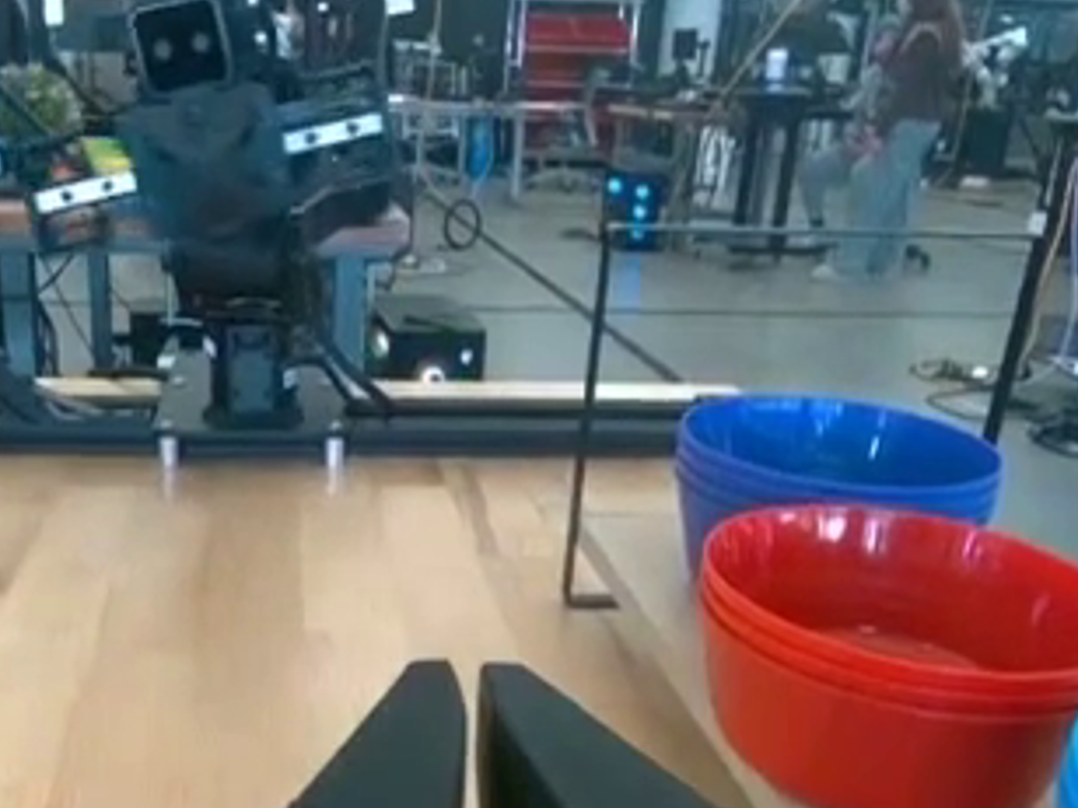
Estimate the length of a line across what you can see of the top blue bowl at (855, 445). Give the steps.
Real size: about 12.9 cm
Edge pixels: (683, 425), (998, 470)
Size in the image = sqrt((998 - 683)^2 + (470 - 425)^2) = 318 px
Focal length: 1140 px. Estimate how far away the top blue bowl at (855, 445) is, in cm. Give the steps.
Distance from the camera = focal length * real size / size in the image = 1140 * 12.9 / 318 = 46.2 cm
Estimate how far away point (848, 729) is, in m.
0.33
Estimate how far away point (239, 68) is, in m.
0.56
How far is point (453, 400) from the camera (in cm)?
89.2
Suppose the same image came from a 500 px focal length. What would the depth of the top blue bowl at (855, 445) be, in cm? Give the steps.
Distance from the camera = focal length * real size / size in the image = 500 * 12.9 / 318 = 20.3 cm
